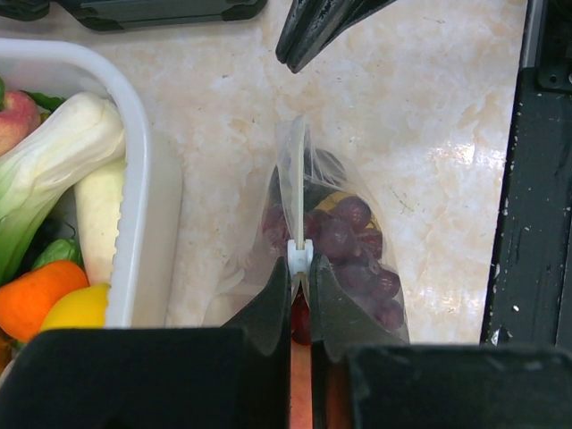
The z-distance from the camera to the point at (47, 127) is 0.323 m.
The z-distance from the camera to the point at (253, 40) is 0.420 m.
The z-distance from the camera to the point at (243, 209) is 0.405 m.
